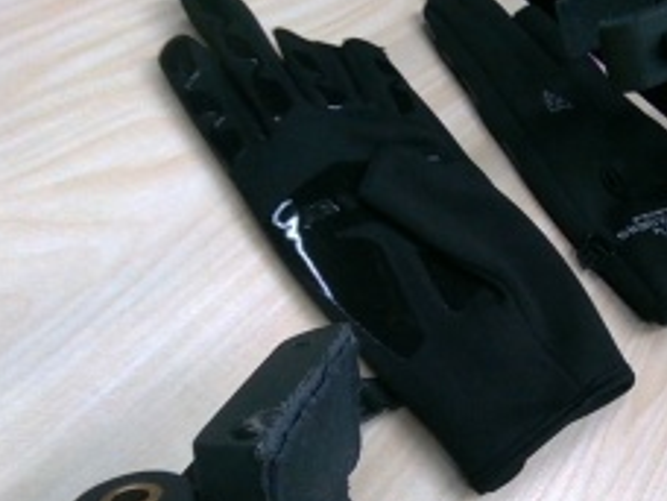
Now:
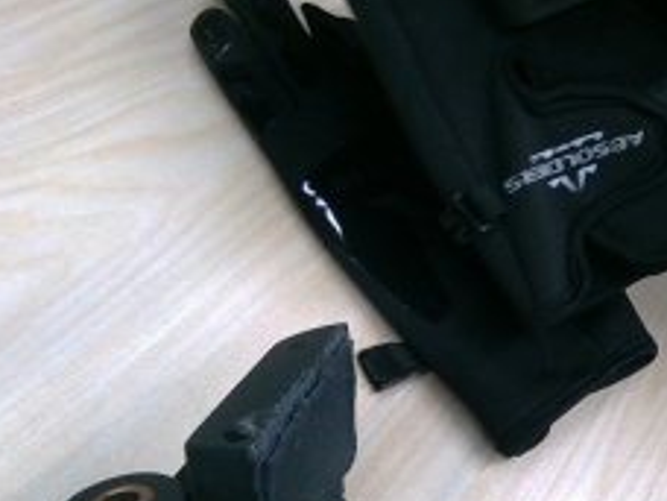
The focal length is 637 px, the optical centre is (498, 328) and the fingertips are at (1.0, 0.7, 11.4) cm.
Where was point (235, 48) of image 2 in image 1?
[205, 75]
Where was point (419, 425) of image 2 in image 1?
[391, 463]
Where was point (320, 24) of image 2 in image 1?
[292, 49]
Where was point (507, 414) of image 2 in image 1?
[483, 448]
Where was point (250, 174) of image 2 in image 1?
[218, 206]
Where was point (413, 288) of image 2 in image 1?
[386, 322]
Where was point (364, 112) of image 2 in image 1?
[337, 140]
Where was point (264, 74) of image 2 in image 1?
[234, 102]
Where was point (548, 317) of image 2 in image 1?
[521, 353]
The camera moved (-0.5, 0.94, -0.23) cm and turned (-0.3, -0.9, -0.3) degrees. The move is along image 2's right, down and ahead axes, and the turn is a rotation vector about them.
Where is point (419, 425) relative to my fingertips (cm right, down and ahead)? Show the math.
Same point in image 1: (391, 463)
Lens distortion: small
Corrected for the turn = (391, 463) rotated by (0.3, 0.9, 0.3) degrees = (401, 459)
Shift in y = 459 − 425 = 34 px
Pixels from centre = 459 − 328 = 131 px
Depth = (focal length × move down − pixels from centre × move ahead) / shift = (637 × 0.94 − 131 × (-0.23)) / 34 = (598.78 − (-30.13)) / 34 = 628.91 / 34 = 18.5 cm
Right of the camera = (x − centre x) × depth / focal length = (419 − 498) × 18.5 / 637 = -2.3 cm
Down from the camera = (y − centre y) × depth / focal length = (425 − 328) × 18.5 / 637 = 2.8 cm
From the fingertips = (right, down, depth) − fingertips = (-2.3, 2.8, 18.5) − (1.0, 0.7, 11.4) = (-3.3, 2.1, 7.1) cm
Between the fingers? no
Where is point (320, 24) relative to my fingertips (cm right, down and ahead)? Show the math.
Same point in image 1: (292, 49)
Lens distortion: small
Corrected for the turn = (292, 49) rotated by (0.3, 0.9, 0.3) degrees = (304, 45)
Shift in y = 45 − 24 = 21 px
Pixels from centre = 45 − 328 = -283 px
Depth = (focal length × move down − pixels from centre × move ahead) / shift = (637 × 0.94 − (-283) × (-0.23)) / 21 = (598.78 − 65.09) / 21 = 533.69 / 21 = 25.4 cm
Right of the camera = (x − centre x) × depth / focal length = (320 − 498) × 25.4 / 637 = -7.1 cm
Down from the camera = (y − centre y) × depth / focal length = (24 − 328) × 25.4 / 637 = -12.1 cm
From the fingertips = (right, down, depth) − fingertips = (-7.1, -12.1, 25.4) − (1.0, 0.7, 11.4) = (-8.1, -12.8, 14.0) cm
Between the fingers? no
